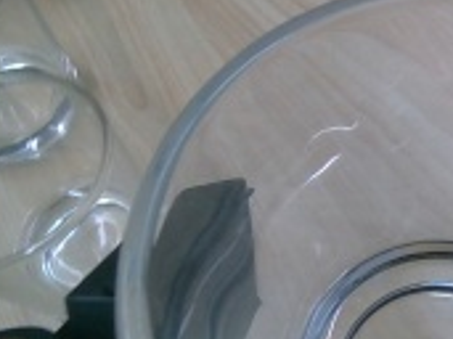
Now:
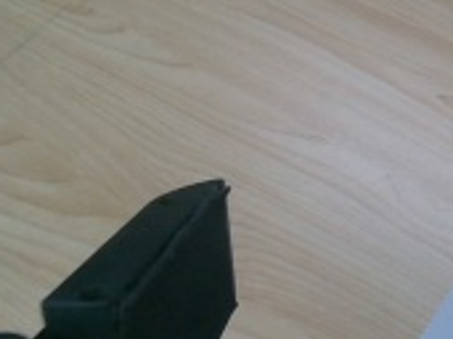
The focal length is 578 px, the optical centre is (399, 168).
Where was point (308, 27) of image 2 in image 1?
out of view
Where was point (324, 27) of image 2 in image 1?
out of view
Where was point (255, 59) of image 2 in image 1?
out of view
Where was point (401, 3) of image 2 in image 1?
out of view
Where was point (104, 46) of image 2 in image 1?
out of view
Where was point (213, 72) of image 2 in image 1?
out of view
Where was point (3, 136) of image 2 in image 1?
out of view
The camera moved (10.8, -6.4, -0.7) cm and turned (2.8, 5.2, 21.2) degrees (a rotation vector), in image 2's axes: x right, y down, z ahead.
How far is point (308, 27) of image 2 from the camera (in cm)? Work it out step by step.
Same point in image 1: out of view, so can't triangulate
Depth by eye ≈ 38.6 cm
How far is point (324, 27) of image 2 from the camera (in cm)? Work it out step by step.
Same point in image 1: out of view, so can't triangulate
Depth by eye ≈ 38.5 cm
